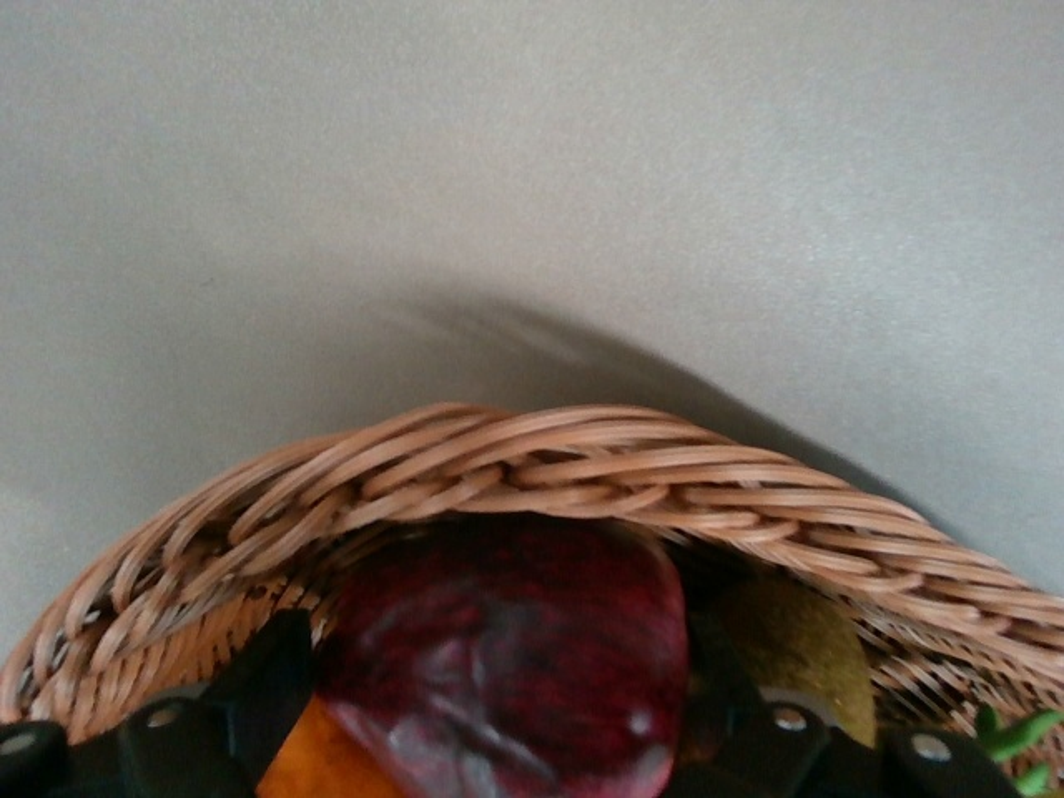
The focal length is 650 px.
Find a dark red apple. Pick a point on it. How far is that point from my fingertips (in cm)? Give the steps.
Where the fingertips would meet: at (496, 649), depth ≈ 16.4 cm
Dark red apple: at (504, 655), depth ≈ 11.9 cm
Ahead = object depth - fingertip depth = 11.9 - 16.4 = -4.5 cm
Right of the fingertips ≈ 0.4 cm
Down from the fingertips ≈ -1.6 cm
Straight-line distance = √(ahead² + right² + down²) = √((-4.5)² + 0.4² + (-1.6)²) = 4.8 cm
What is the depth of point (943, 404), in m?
0.178
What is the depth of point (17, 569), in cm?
19.1
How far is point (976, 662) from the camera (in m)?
0.177
